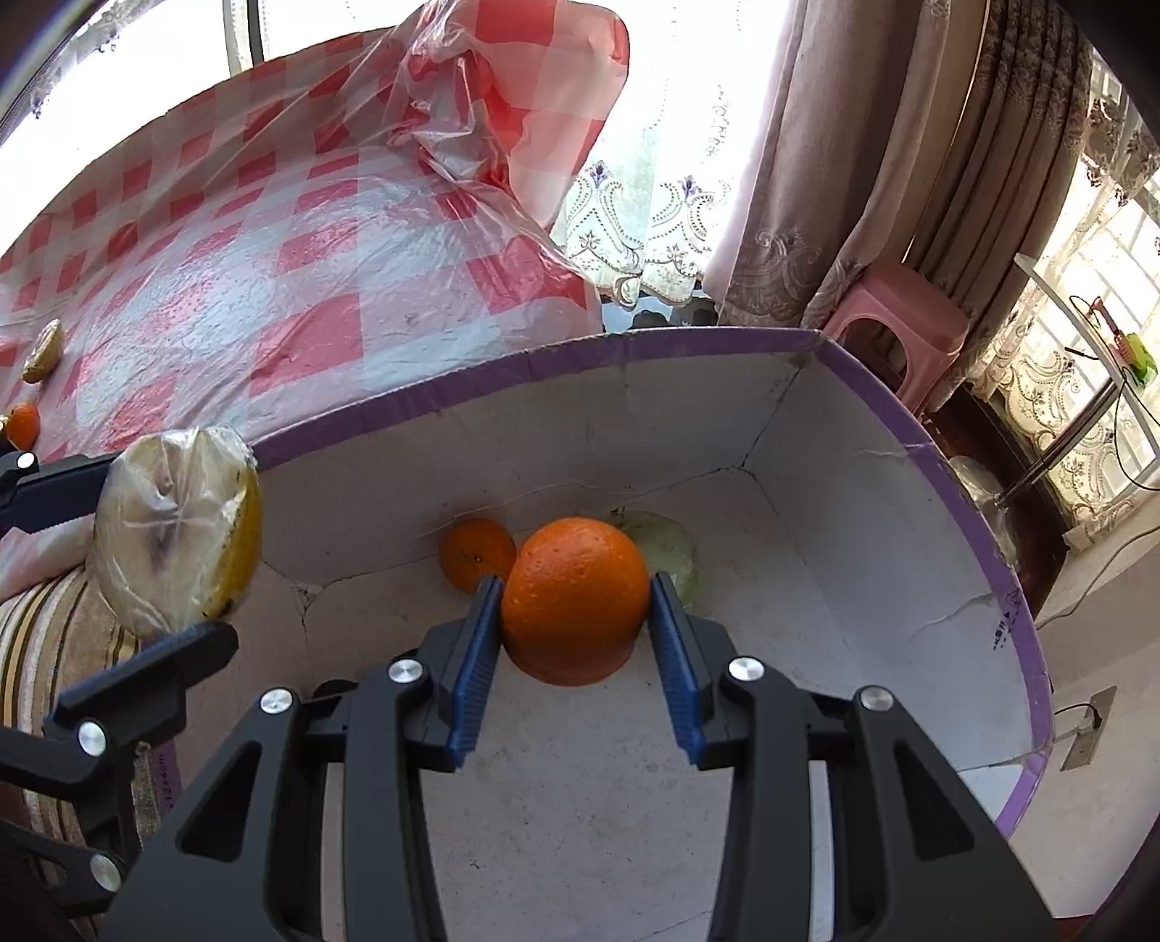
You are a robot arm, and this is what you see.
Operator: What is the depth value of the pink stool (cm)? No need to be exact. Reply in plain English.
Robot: It's 71cm away.
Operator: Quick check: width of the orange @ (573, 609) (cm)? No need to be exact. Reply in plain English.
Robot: That'd be about 3cm.
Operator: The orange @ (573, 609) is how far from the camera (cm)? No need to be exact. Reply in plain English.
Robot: Close to 10cm.
